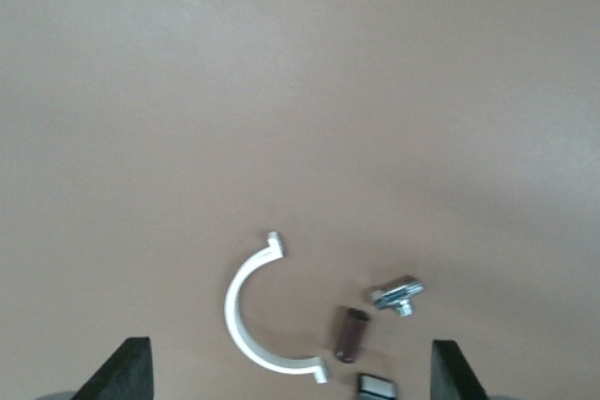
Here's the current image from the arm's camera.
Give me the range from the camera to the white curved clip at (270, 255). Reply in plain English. It's 56.6 cm away.
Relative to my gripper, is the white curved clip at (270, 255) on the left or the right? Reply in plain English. Looks like left.
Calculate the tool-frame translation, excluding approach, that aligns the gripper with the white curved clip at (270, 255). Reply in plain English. Move 5.1 cm to the left and 5.3 cm down.
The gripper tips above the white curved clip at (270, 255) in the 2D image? No.
